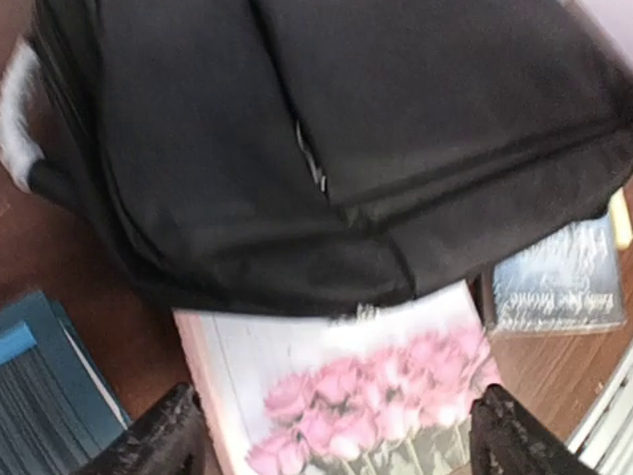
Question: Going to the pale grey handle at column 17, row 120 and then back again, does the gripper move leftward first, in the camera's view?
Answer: Yes

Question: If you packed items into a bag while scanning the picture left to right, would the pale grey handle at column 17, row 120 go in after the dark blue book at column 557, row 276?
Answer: No

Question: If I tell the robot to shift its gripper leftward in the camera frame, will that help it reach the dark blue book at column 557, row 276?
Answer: No

